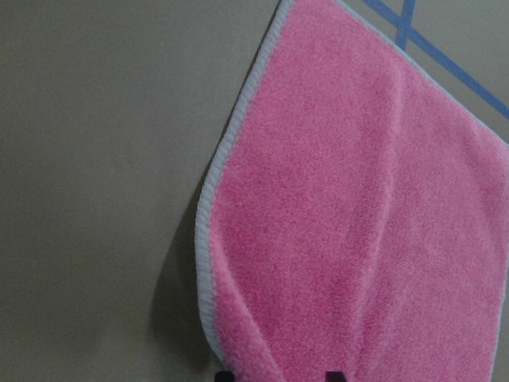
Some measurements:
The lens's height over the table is 16.7 centimeters.
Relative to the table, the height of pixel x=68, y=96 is 0.0 centimeters.
